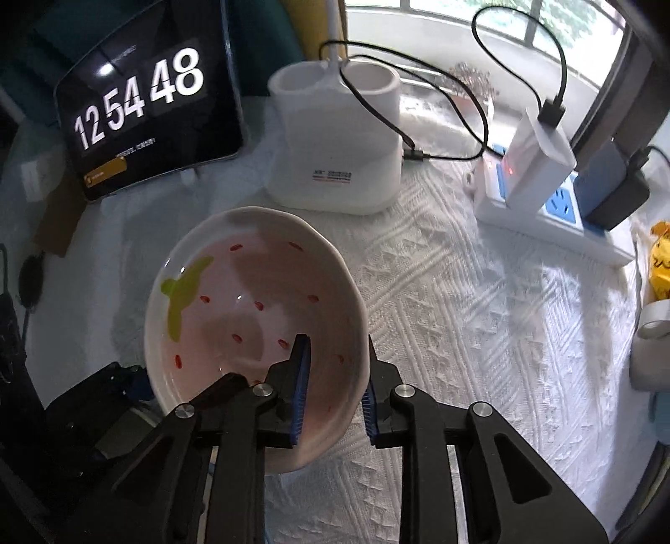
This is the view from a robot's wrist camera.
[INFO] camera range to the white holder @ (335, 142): 160 mm
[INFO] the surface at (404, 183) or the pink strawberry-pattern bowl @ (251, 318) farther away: The surface at (404, 183)
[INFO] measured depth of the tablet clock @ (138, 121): 157 mm
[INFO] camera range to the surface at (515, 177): 124 mm
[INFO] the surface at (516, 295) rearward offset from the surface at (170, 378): 34 mm
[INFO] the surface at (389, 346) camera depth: 146 mm
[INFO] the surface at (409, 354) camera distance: 143 mm
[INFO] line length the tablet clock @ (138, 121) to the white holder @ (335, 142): 189 mm
